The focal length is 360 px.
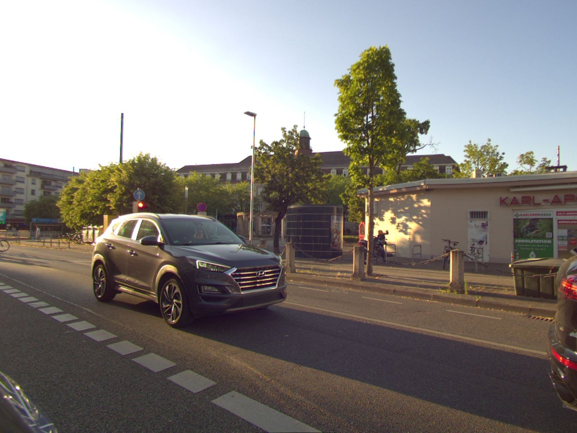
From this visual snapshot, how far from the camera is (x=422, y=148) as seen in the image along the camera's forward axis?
2564 centimetres

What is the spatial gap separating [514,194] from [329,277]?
10869mm

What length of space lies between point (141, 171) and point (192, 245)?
26.1 metres

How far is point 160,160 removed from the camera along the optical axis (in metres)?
31.2

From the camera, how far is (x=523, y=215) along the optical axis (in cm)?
1620

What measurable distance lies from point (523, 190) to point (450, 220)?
339 cm

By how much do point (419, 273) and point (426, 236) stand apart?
654 cm

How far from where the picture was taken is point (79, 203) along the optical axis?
36.0 metres

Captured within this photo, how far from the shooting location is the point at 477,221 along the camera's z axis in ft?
56.3

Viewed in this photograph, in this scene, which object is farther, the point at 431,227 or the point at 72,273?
the point at 431,227

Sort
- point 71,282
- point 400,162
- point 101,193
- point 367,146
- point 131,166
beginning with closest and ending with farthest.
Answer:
point 71,282, point 367,146, point 400,162, point 131,166, point 101,193

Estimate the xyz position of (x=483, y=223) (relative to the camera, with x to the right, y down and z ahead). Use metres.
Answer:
(9.42, 0.33, 17.01)

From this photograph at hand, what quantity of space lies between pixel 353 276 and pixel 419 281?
198cm

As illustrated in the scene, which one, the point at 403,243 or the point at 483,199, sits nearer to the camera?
the point at 483,199

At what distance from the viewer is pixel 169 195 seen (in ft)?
97.0

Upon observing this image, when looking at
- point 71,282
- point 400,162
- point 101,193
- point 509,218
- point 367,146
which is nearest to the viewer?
point 71,282

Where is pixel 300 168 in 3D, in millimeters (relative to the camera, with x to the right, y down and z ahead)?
(847, -3117, 23926)

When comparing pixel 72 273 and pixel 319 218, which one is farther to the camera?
pixel 319 218

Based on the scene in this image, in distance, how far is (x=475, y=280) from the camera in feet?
34.3

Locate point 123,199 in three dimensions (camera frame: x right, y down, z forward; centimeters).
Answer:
(-1271, -129, 2819)

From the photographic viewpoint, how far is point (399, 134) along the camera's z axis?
11523mm

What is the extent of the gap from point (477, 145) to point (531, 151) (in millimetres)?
10873

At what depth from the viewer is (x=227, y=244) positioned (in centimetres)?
609
